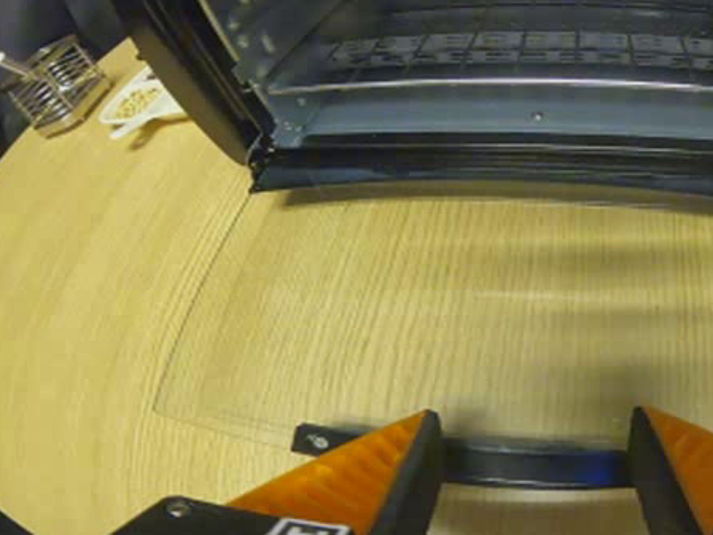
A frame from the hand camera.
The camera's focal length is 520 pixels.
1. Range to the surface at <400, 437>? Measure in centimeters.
13.6
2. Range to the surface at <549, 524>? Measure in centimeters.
15.1
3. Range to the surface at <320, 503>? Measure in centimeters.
10.3
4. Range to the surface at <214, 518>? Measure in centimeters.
8.8
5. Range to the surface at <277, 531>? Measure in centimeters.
8.4
